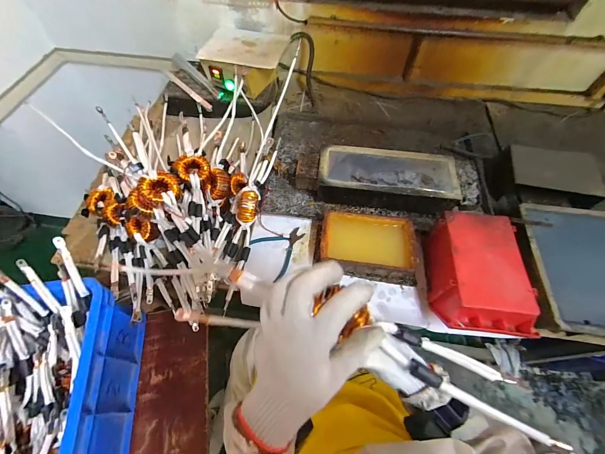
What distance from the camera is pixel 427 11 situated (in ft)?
2.787

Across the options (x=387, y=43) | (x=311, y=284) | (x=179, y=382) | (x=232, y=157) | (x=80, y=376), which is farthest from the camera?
(x=387, y=43)

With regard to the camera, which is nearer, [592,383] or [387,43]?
[387,43]

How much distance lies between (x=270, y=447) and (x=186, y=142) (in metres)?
0.647

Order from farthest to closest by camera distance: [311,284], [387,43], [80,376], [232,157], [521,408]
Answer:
[521,408] > [387,43] > [232,157] > [80,376] > [311,284]

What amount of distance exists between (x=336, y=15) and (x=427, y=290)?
86.4 cm

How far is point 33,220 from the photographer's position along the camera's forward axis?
1.501m

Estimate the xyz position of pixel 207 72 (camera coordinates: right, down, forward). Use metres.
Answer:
(-0.311, -0.505, 0.904)

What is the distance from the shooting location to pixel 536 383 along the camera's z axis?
4.402ft

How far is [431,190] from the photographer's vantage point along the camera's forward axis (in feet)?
2.195

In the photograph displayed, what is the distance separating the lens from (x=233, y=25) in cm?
93.5

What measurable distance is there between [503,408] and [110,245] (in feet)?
5.497

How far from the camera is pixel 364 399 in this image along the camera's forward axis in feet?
1.636

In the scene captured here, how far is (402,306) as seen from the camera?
0.593 meters

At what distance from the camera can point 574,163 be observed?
0.784 metres

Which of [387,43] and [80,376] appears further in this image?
[387,43]

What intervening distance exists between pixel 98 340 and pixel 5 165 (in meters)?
1.163

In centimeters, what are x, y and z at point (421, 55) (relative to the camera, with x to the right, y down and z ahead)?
(40.7, -58.6, 94.6)

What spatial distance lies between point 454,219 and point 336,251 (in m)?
0.284

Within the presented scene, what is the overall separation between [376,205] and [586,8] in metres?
0.894

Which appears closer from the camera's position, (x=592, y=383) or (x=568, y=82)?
(x=568, y=82)

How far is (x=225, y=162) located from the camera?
28.10 inches

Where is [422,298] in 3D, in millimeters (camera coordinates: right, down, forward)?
(271, 160, 623)
